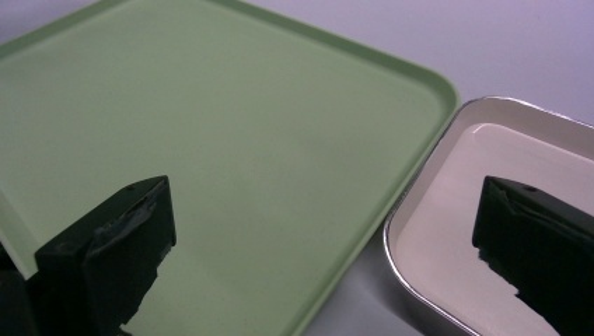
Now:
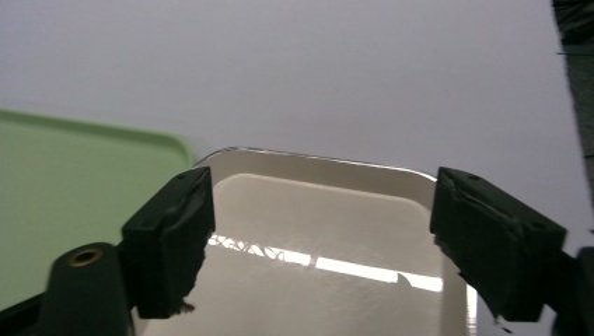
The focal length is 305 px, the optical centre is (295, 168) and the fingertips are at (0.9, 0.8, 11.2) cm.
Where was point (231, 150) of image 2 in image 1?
[494, 98]
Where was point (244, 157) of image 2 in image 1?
[504, 106]
